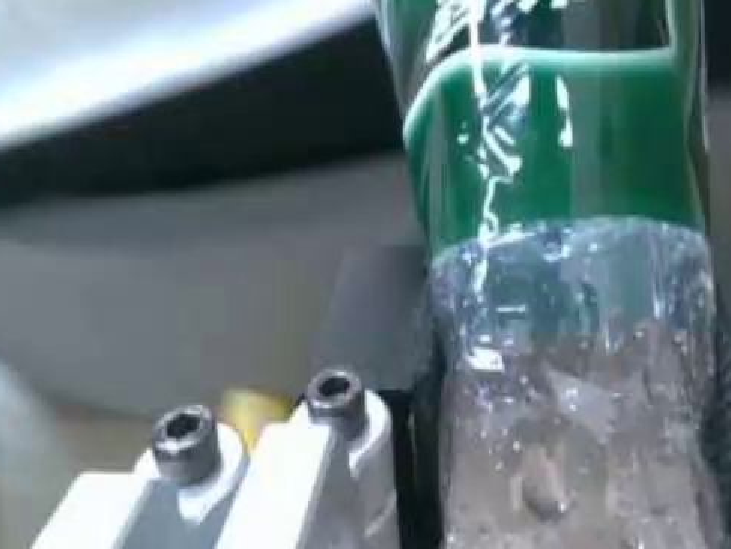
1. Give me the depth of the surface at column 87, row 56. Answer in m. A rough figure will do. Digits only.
0.44
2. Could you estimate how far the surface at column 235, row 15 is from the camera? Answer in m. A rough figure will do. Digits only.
0.40
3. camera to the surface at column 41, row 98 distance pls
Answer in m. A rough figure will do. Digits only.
0.47
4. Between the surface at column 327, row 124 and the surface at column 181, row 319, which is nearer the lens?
surface at column 327, row 124
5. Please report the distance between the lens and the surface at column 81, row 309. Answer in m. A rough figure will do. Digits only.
0.63
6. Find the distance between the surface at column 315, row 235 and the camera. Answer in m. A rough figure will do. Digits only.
0.56
